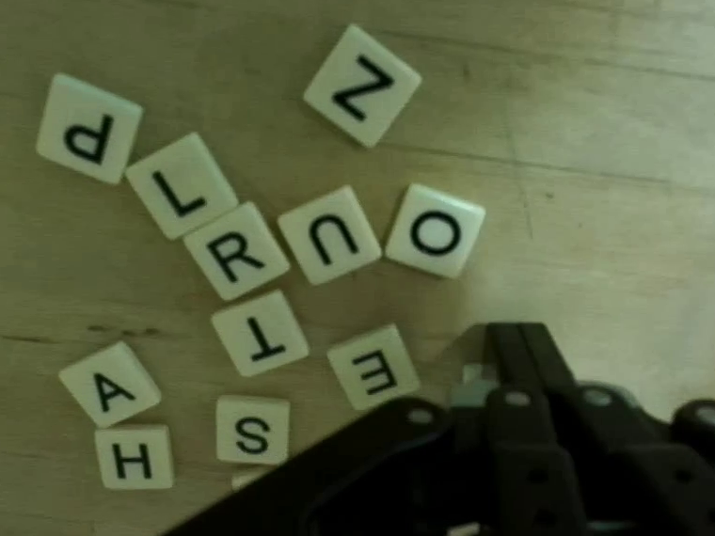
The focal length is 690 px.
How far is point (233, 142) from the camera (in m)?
0.155
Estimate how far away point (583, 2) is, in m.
0.144
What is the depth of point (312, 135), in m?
0.154
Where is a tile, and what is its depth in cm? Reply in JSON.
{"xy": [359, 91], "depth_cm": 14.6}
